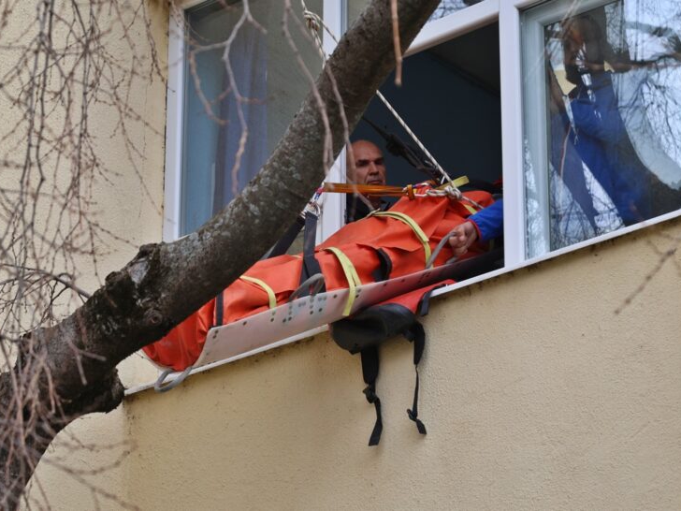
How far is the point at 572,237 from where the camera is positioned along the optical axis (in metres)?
6.78

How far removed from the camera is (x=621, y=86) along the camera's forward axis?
6.75 m

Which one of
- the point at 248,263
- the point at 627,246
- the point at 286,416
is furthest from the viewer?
the point at 286,416

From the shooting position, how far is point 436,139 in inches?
456

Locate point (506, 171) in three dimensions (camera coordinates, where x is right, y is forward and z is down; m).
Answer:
(0.53, 7.07, -0.27)

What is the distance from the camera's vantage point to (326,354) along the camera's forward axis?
7335 millimetres

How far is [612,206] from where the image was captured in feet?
21.7

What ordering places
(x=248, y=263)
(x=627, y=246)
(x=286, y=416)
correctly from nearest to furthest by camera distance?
(x=248, y=263), (x=627, y=246), (x=286, y=416)

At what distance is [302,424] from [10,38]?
2.01m

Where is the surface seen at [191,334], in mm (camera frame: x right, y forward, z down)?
(-426, 6358, 225)

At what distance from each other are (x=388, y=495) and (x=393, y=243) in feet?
2.71

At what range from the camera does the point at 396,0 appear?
461cm

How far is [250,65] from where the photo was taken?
881 cm

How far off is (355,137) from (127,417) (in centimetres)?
291

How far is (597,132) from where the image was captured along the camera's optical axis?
6809 mm

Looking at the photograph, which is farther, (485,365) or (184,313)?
(485,365)

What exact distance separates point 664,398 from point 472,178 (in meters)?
5.52

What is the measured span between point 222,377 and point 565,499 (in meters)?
2.03

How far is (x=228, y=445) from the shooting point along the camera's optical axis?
761 cm

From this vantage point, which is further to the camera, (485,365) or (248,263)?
(485,365)

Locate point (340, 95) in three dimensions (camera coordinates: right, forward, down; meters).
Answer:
(0.00, 4.96, -0.35)

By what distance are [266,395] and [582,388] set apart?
1.64 m
